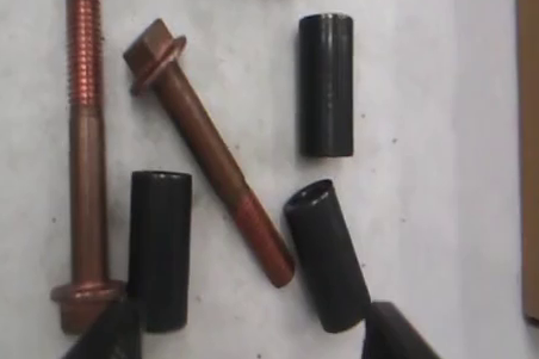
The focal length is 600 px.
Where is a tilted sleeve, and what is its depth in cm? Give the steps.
Position in the image: (328, 254)
Endpoints: (304, 187), (350, 327)
Size in the image = sqrt((350 - 304)^2 + (327 - 187)^2) = 147 px
Actual size: about 4.2 cm
Distance = focal length * actual size / size in the image = 600 * 4.2 / 147 = 17.1 cm
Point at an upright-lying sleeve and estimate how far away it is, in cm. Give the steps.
Position in the image: (160, 249)
Endpoints: (156, 333), (162, 172)
Size in the image = sqrt((162 - 156)^2 + (333 - 172)^2) = 161 px
Actual size: about 4.2 cm
Distance = focal length * actual size / size in the image = 600 * 4.2 / 161 = 15.7 cm
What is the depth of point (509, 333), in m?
0.22
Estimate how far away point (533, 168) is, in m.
0.20
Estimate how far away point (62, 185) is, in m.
0.16
